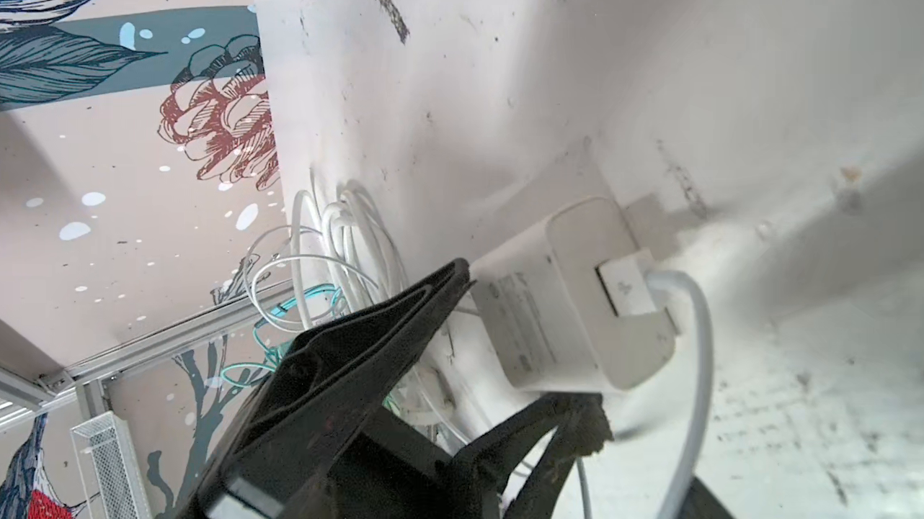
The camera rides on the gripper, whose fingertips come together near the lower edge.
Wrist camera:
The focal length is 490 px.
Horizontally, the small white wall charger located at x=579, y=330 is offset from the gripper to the right.
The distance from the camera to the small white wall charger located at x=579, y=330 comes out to 5 inches.
